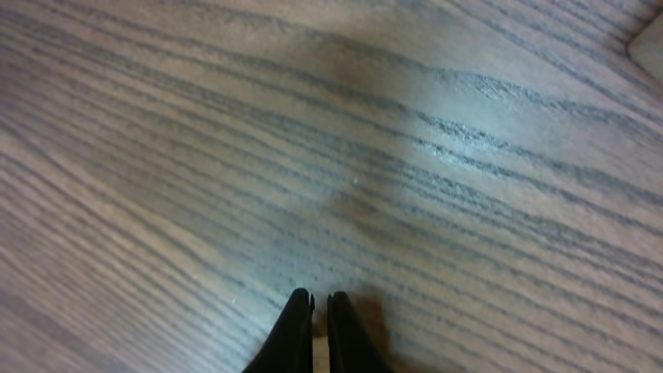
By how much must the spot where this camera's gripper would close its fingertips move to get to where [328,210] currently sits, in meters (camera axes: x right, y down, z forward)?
(0.000, -0.025, 0.032)

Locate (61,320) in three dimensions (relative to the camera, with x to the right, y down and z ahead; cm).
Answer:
(-12.2, 6.2, 15.2)

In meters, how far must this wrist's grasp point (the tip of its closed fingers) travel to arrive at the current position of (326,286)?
0.04

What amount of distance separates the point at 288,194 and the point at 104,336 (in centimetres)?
11.0

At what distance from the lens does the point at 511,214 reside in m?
0.12

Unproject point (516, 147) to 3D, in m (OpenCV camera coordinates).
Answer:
(0.064, -0.013, 0.114)

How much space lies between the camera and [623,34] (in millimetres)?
105

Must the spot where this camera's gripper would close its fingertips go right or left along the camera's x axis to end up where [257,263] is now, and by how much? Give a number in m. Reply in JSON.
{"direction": "left", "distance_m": 0.028}

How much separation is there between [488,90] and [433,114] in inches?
0.76

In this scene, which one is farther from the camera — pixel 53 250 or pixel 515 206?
pixel 53 250

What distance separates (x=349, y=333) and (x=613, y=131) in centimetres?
10.9

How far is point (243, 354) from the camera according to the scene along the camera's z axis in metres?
0.14

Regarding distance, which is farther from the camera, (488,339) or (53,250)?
(53,250)

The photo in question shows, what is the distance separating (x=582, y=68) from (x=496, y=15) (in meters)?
0.03

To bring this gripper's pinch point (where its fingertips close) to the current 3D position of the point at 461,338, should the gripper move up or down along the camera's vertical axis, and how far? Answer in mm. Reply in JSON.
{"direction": "down", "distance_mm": 24}

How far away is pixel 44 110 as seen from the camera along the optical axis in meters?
0.14

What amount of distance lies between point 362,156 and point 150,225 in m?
0.09

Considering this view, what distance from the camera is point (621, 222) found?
0.11 metres

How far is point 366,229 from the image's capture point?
0.13 m

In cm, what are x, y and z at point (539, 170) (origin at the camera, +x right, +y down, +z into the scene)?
(7.2, -0.5, 11.4)

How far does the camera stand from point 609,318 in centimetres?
11.9

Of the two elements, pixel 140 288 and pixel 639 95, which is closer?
pixel 639 95

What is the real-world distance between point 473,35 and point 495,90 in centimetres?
2.0

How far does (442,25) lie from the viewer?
11.1 cm

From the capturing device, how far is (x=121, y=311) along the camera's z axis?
14.7 centimetres
